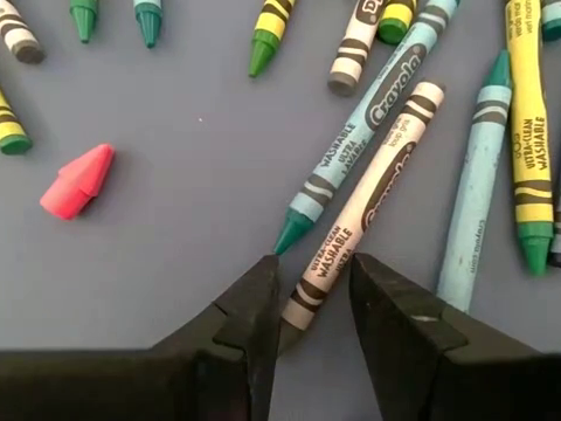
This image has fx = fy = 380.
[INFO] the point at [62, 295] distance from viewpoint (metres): 0.109
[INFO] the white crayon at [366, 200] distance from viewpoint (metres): 0.098
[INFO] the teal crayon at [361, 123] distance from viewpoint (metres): 0.102
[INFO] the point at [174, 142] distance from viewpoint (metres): 0.111
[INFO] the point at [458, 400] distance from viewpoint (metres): 0.056
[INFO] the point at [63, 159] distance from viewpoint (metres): 0.113
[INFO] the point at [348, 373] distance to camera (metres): 0.101
